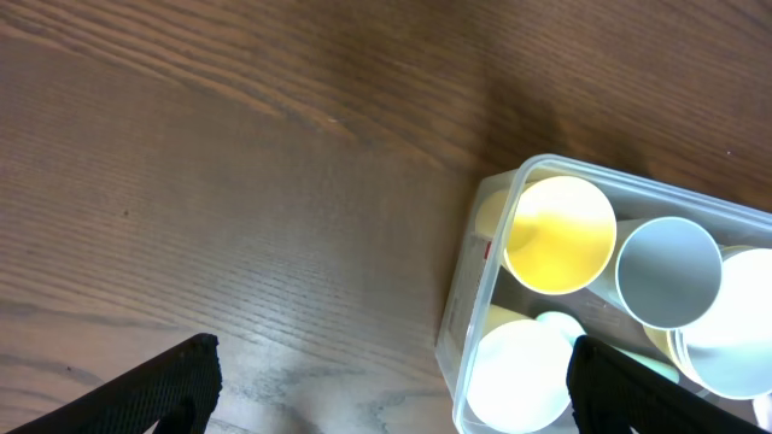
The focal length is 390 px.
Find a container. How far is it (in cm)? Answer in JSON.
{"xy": [642, 198], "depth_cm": 25.5}
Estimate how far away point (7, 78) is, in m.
0.281
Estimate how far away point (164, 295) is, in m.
0.305
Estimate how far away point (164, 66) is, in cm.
29.3
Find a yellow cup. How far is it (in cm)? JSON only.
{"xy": [559, 251], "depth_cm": 28.6}
